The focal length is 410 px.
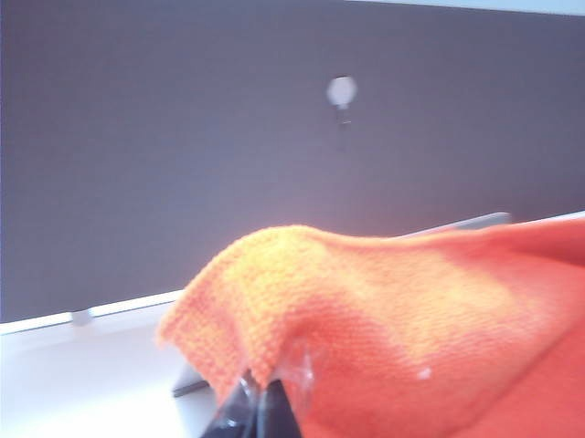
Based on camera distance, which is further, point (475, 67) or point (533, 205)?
point (533, 205)

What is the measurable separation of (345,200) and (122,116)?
279mm

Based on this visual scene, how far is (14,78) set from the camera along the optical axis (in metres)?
0.346

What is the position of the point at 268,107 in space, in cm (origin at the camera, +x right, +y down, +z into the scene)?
(-3.4, -12.1, 44.4)

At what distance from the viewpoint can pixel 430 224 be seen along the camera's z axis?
0.623 metres

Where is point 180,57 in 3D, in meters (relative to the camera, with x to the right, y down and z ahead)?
(-0.112, -0.153, 0.390)

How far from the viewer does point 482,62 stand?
0.528 m

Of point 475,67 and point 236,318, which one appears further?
point 475,67

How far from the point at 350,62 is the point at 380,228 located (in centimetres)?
23.3

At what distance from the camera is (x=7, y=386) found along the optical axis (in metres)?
0.395

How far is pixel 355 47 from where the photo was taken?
0.453 metres

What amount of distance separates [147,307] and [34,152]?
0.219 meters

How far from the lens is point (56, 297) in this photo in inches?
17.58

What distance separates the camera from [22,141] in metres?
0.369

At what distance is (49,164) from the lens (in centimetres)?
38.6

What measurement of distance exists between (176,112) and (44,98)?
111 mm

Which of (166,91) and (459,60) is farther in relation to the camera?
(459,60)
